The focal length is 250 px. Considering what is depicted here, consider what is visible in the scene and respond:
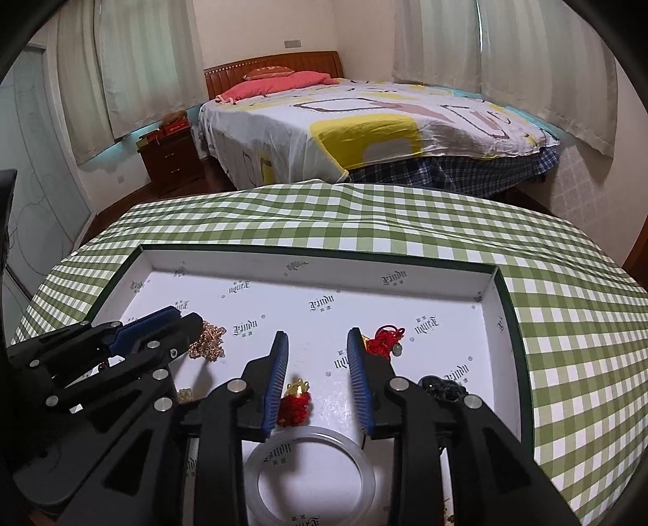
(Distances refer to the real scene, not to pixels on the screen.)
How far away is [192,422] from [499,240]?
1.080 feet

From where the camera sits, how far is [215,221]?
274 mm

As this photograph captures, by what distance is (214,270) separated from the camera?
0.21 metres

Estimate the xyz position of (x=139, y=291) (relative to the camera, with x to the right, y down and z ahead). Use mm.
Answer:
(-188, 15, 216)

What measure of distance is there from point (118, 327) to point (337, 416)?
5.40 inches

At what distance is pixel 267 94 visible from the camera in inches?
55.73

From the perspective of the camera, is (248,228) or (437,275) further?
(248,228)

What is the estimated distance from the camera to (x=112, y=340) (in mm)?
100

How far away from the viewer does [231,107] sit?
1.06 meters

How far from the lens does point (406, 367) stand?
0.14 m

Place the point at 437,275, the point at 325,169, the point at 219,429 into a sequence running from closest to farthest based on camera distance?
1. the point at 219,429
2. the point at 437,275
3. the point at 325,169

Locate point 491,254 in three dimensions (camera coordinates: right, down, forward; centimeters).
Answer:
(16.3, -2.2, 18.8)

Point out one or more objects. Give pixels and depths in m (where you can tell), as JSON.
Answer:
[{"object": "clear bangle", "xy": [308, 474]}, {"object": "red tassel", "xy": [298, 399], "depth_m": 0.122}, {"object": "black bead bracelet", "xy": [444, 389]}]

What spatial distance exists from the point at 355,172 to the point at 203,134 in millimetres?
1939

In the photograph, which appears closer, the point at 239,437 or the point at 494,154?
the point at 239,437

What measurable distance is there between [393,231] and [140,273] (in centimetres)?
26.1

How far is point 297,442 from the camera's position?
0.381 ft

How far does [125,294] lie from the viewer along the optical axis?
200mm
